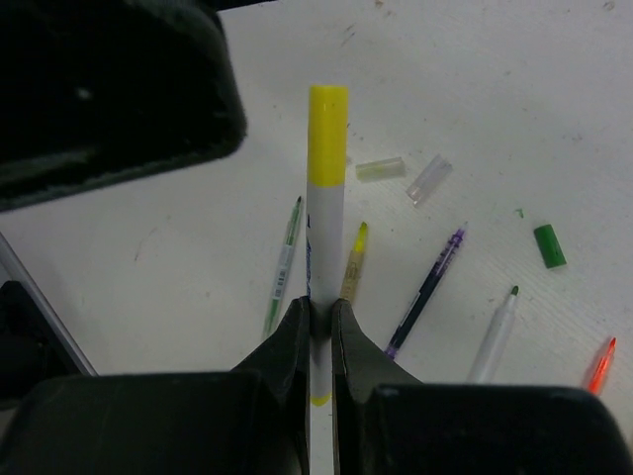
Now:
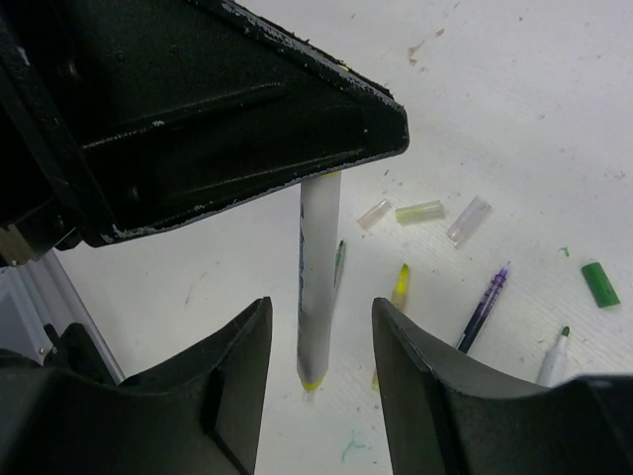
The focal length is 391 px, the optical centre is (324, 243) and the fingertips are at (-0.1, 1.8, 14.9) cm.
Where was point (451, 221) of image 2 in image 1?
[411, 179]
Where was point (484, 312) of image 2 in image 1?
[439, 271]
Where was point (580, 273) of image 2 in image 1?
[532, 235]
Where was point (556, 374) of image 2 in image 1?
[503, 331]
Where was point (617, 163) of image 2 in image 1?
[576, 125]
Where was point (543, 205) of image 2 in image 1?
[502, 165]
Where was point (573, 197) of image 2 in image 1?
[531, 158]
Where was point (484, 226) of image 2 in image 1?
[444, 185]
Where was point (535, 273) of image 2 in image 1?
[490, 234]
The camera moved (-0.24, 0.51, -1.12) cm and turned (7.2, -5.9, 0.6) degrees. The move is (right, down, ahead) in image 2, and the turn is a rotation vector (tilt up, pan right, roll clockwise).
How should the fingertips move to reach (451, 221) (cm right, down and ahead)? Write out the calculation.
Same point in image 1: (411, 179)
Lens distortion: small
Without the rotation = (411, 179) rotated by (-7.2, 5.9, -0.6) degrees = (453, 226)
Disparity in y = 226 - 221 = 5 px, too small to triangulate
Estimated depth ≈ 32.6 cm
Right of the camera = (x - centre x) * depth / focal length = (451 - 324) * 32.6 / 391 = 10.6 cm
Down from the camera = (y - centre y) * depth / focal length = (221 - 243) * 32.6 / 391 = -1.8 cm
From the fingertips = (right, down, depth) - fingertips = (10.6, -1.8, 32.6) - (-0.1, 1.8, 14.9) = (10.7, -3.6, 17.7) cm
Between the fingers? no
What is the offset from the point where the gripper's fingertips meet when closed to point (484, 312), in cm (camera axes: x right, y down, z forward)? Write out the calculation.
Same point in image 1: (439, 271)
Lens distortion: small
Without the rotation = (439, 271) rotated by (-7.2, 5.9, -0.6) degrees = (487, 322)
Disparity in y = 322 - 312 = 10 px
Pixels from centre = 322 - 243 = 79 px
Depth = (focal length * move down - pixels from centre * move ahead) / disparity = (391 * 0.51 - 79 * (-1.12)) / 10 = (199.41 - (-88.48)) / 10 = 287.89 / 10 = 28.8 cm
Right of the camera = (x - centre x) * depth / focal length = (484 - 324) * 28.8 / 391 = 11.8 cm
Down from the camera = (y - centre y) * depth / focal length = (312 - 243) * 28.8 / 391 = 5.1 cm
From the fingertips = (right, down, depth) - fingertips = (11.8, 5.1, 28.8) - (-0.1, 1.8, 14.9) = (11.9, 3.3, 13.9) cm
Between the fingers? no
